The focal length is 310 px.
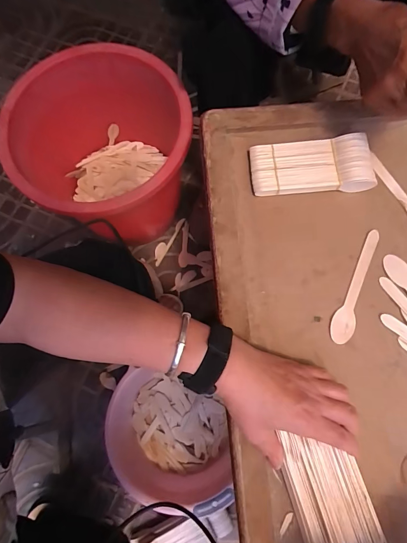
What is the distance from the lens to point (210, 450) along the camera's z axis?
2.434 ft

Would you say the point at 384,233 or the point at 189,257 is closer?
the point at 384,233

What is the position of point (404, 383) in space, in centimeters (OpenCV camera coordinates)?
(23.4, 13.1, 37.4)

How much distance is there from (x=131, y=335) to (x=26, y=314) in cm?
9.3

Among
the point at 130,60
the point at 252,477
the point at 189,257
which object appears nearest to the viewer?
the point at 252,477

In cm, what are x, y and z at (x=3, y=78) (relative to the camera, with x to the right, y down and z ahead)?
(-77.2, -74.0, 117.6)

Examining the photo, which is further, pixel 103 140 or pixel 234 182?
pixel 103 140

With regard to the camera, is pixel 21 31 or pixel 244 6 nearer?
pixel 244 6

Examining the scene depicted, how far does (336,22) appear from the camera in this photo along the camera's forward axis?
1.230ft

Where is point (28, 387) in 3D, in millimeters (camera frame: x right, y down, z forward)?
(-434, 288, 766)

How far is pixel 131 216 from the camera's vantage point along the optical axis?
0.81 meters

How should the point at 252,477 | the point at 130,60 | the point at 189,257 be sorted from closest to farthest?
the point at 252,477 < the point at 130,60 < the point at 189,257

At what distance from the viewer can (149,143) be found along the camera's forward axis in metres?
0.90

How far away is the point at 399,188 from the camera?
43.9 cm

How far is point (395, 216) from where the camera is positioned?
42.8 centimetres

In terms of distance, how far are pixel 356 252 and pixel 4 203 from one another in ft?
3.34

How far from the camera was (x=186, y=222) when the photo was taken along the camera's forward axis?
935 millimetres

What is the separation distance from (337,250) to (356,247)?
2.6 cm

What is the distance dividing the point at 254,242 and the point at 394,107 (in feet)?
0.71

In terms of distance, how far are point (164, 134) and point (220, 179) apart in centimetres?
51.2

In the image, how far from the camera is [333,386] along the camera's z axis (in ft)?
1.09

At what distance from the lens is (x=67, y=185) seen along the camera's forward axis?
833mm

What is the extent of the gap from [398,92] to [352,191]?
12.5cm
